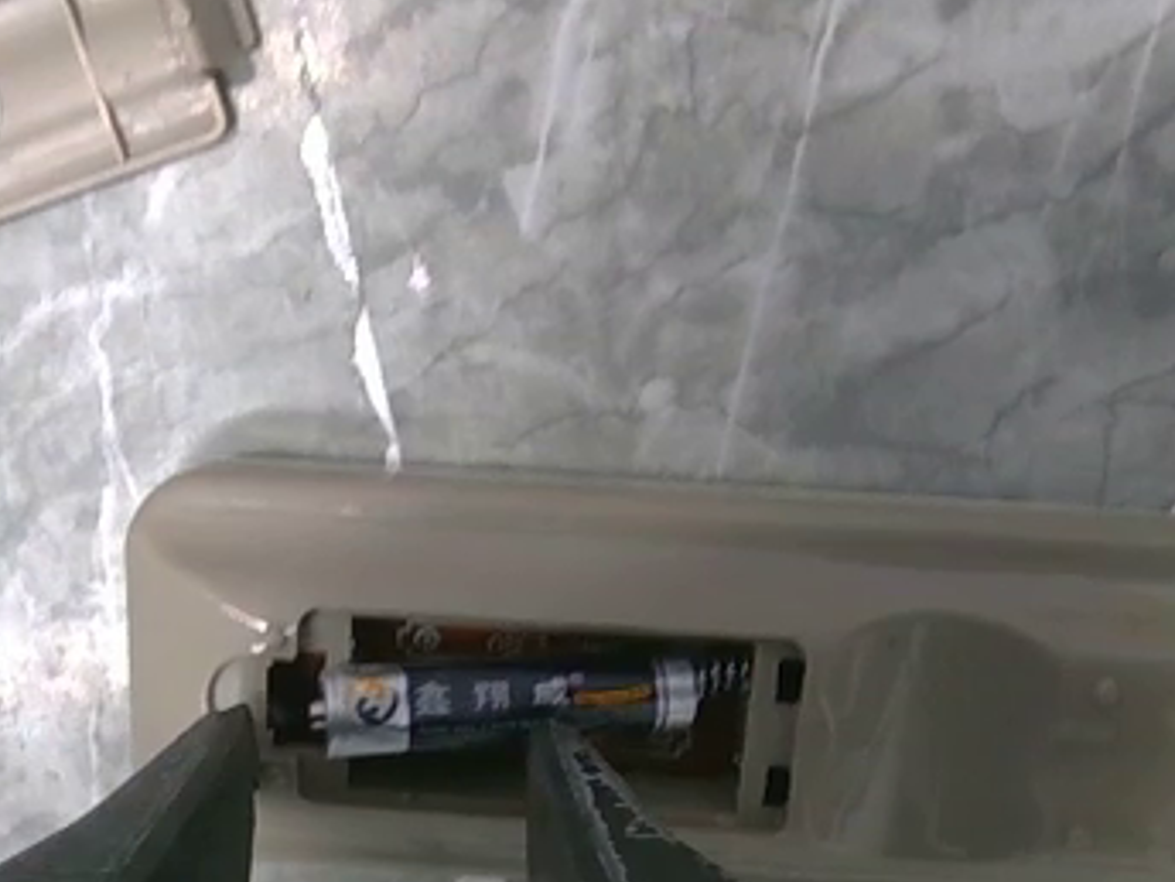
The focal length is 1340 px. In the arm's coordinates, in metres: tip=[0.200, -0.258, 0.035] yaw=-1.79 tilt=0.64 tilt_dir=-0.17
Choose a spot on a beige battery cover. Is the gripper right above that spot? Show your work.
Beige battery cover: pixel (76, 76)
Spot straight below the gripper: (393, 748)
Offset right in the picture: about -0.039 m
Offset up in the picture: about 0.073 m
Picture right, in the arm's axes = (cos(yaw), sin(yaw)) = (cos(-1.79), sin(-1.79)) = (-0.217, -0.976)
Picture up, in the arm's axes = (-sin(yaw), cos(yaw)) = (0.976, -0.217)
Move = offset right * picture right + offset up * picture up = -0.039 * (-0.217, -0.976) + 0.073 * (0.976, -0.217) = (0.080, 0.022) m
Target = tip + move = (0.200, -0.258) + (0.080, 0.022) = (0.280, -0.236) m
Length of the move = sqrt(0.080^2 + 0.022^2) = 0.083 m
Lined up (within 0.02 m)? 0.083 >= 0.02, so no
